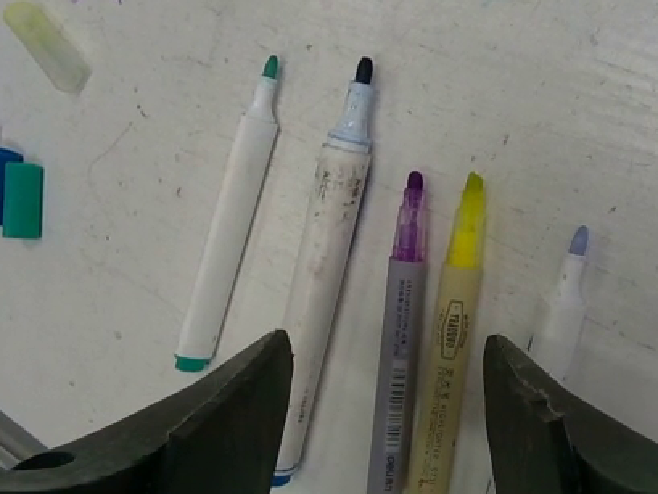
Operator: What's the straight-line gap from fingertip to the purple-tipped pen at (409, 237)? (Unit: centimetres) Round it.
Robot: 4
